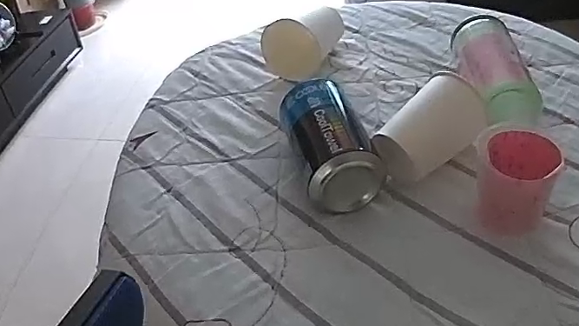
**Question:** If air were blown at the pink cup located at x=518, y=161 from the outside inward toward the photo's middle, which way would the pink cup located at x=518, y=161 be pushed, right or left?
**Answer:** Left

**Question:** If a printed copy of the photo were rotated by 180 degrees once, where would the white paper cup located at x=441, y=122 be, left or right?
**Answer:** Left

